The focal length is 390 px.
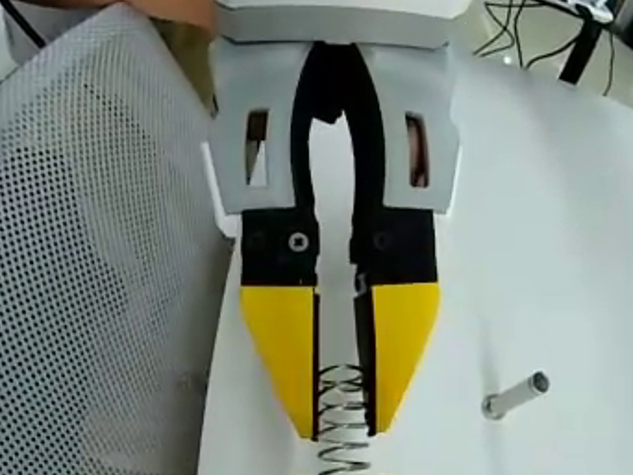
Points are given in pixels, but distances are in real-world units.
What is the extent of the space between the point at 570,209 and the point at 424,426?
251mm

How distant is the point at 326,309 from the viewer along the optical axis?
0.243 metres

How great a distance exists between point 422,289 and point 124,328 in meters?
0.187

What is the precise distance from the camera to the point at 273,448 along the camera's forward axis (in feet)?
0.626

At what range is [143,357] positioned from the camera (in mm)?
224

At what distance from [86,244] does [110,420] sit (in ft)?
0.340

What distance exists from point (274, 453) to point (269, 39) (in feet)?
0.642

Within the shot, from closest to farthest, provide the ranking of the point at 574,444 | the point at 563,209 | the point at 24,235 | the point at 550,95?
the point at 24,235, the point at 574,444, the point at 563,209, the point at 550,95

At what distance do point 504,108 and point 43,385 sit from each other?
48.9 centimetres

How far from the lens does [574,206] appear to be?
0.316 metres

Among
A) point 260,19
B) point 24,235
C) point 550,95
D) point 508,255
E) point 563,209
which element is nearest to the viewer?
point 260,19

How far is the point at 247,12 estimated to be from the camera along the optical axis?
0.338 feet

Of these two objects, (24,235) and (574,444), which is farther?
(574,444)

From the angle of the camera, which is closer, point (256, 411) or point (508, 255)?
point (256, 411)

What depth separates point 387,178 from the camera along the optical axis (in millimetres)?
112

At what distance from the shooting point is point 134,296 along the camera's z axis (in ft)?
0.738

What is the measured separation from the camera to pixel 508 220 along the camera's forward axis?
0.973 ft

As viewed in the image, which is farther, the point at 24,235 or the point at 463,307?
the point at 463,307

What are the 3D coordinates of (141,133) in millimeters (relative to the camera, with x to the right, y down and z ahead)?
(-109, -69, 226)

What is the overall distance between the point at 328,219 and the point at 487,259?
122mm

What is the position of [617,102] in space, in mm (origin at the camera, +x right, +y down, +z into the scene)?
(476, -251, 476)

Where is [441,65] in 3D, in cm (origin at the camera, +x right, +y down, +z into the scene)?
(4.0, -6.0, 11.9)

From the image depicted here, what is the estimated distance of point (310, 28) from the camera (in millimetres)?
111
